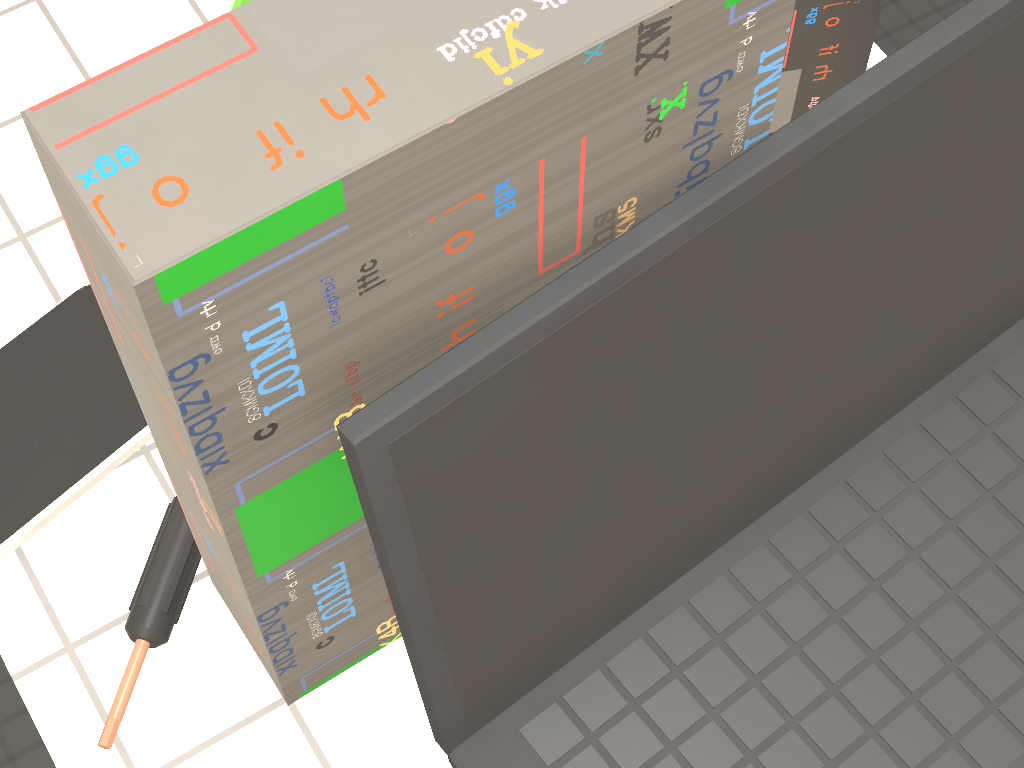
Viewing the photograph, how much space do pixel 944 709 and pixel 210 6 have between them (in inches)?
16.96

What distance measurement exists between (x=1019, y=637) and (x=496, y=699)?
184 mm

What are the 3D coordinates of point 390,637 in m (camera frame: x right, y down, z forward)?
(-0.043, 0.089, 0.603)

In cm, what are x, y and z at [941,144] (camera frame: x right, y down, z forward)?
(13.1, -7.3, 52.2)

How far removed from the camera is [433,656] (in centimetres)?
52.4

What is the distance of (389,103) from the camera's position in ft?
1.254

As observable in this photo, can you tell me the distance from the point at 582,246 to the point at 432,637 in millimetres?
133

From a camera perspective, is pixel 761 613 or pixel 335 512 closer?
pixel 335 512

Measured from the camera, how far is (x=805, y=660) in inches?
23.30

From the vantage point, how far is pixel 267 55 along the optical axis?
15.32 inches

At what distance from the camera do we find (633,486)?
21.11 inches

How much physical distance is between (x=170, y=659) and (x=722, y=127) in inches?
11.24

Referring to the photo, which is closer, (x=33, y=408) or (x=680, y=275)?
(x=680, y=275)

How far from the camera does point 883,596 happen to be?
60.3cm

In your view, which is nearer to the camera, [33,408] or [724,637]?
[724,637]

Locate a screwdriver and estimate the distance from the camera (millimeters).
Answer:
(155, 604), 598 millimeters

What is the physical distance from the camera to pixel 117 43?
744mm

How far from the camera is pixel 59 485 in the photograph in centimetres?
63.1
